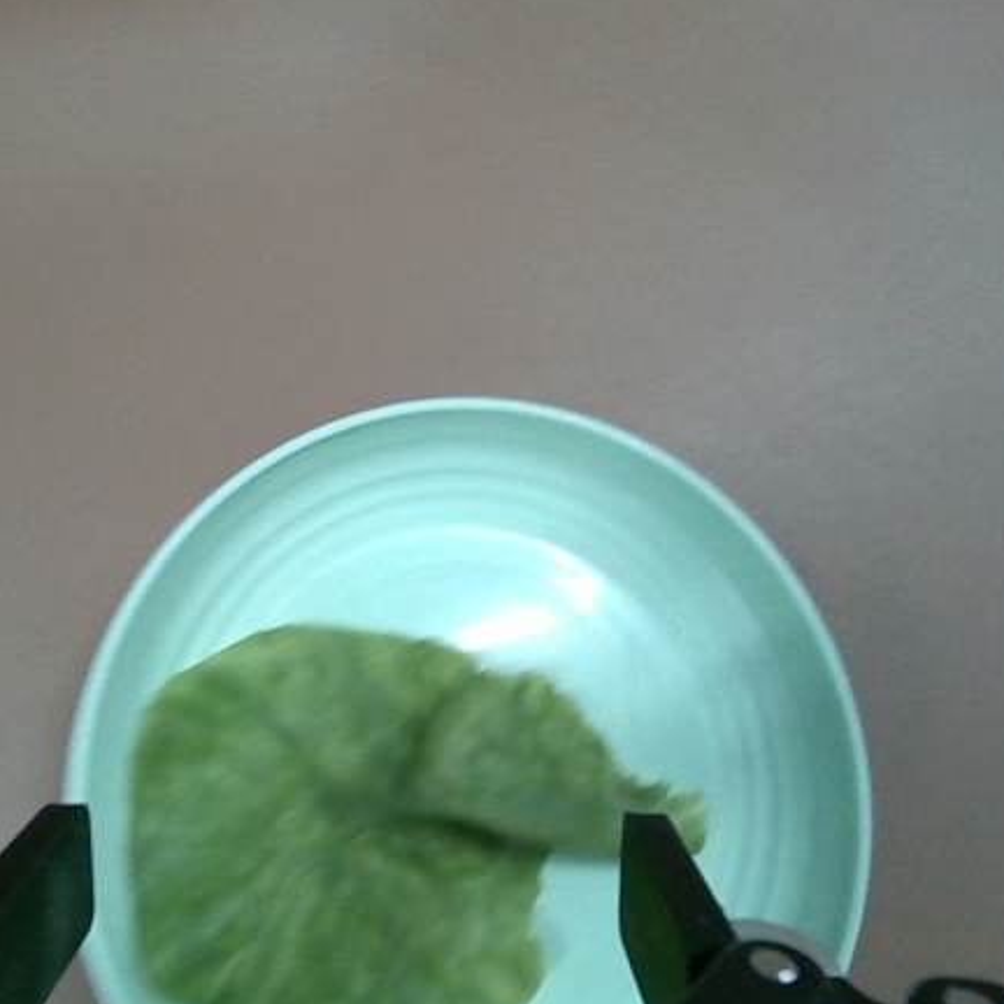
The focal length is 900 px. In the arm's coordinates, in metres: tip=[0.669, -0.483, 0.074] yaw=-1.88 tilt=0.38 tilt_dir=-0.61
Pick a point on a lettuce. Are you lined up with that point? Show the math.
Lettuce: pixel (359, 868)
Where the gripper would land: (344, 831)
Error right in the picture ≈ 0.004 m
Error up in the picture ≈ -0.008 m
Picture right, in the arm's axes = (cos(yaw), sin(yaw)) = (cos(-1.88), sin(-1.88)) = (-0.304, -0.953)
Picture up, in the arm's axes = (-sin(yaw), cos(yaw)) = (0.953, -0.304)
Move = error right · picture right + error up · picture up = 0.004 · (-0.304, -0.953) + (-0.008) · (0.953, -0.304) = (-0.009, -0.001) m
New position = tip + move = (0.669, -0.483) + (-0.009, -0.001) = (0.660, -0.484) m
Distance to move = √((-0.009)² + (-0.001)²) = 0.009 m
Lined up (within 0.02 m)? 0.009 < 0.02, so yes
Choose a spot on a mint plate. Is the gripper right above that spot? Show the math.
Mint plate: pixel (712, 577)
Where the gripper would land: (344, 831)
Error right in the picture ≈ 0.101 m
Error up in the picture ≈ 0.066 m
Picture right, in the arm's axes = (cos(yaw), sin(yaw)) = (cos(-1.88), sin(-1.88)) = (-0.304, -0.953)
Picture up, in the arm's axes = (-sin(yaw), cos(yaw)) = (0.953, -0.304)
Move = error right · picture right + error up · picture up = 0.101 · (-0.304, -0.953) + 0.066 · (0.953, -0.304) = (0.032, -0.116) m
New position = tip + move = (0.669, -0.483) + (0.032, -0.116) = (0.701, -0.599) m
Distance to move = √(0.032² + (-0.116)²) = 0.120 m
Lined up (within 0.02 m)? 0.120 ≥ 0.02, so no
